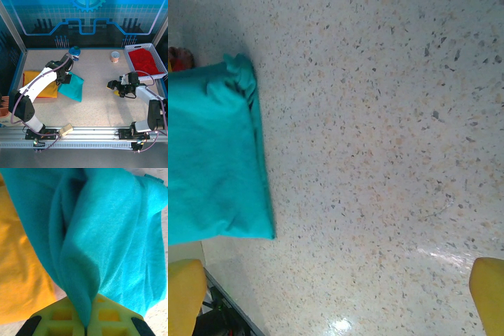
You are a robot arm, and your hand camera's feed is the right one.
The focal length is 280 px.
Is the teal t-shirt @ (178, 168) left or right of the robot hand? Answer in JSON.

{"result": "left"}

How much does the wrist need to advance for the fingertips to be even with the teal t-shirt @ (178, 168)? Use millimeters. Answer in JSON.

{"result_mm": 186}

